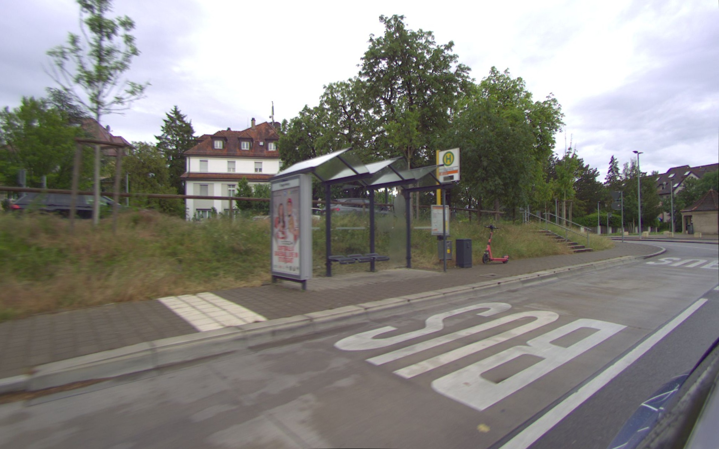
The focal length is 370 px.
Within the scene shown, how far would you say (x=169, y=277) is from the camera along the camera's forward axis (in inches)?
286

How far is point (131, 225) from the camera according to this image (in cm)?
843

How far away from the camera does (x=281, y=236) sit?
7927 millimetres

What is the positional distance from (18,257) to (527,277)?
35.1 feet

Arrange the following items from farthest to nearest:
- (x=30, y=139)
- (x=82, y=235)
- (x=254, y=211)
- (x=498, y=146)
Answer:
(x=30, y=139)
(x=498, y=146)
(x=254, y=211)
(x=82, y=235)

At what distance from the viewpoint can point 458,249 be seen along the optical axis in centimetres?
1138

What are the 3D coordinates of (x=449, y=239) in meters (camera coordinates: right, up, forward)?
(2.87, -0.56, 11.23)

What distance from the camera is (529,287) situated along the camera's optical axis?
27.9 ft

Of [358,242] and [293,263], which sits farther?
[358,242]

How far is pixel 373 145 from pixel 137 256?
52.5 ft

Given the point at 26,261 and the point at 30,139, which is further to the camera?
the point at 30,139

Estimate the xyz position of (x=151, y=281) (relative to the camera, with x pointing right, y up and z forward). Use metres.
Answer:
(-3.74, -1.08, 6.85)

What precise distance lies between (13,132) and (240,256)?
26.3 m

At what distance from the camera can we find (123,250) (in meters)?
7.78

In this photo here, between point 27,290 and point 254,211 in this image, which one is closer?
point 27,290

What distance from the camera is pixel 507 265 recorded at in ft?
37.2

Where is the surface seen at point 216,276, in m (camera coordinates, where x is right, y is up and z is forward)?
(-2.96, -1.17, 7.98)

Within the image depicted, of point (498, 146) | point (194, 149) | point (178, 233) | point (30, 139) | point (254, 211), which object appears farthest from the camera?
point (194, 149)

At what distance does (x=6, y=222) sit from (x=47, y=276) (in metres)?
1.86

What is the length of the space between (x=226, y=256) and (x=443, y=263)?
6064mm

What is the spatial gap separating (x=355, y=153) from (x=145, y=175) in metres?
28.4

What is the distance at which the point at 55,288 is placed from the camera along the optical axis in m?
6.03

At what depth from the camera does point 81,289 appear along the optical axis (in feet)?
20.5
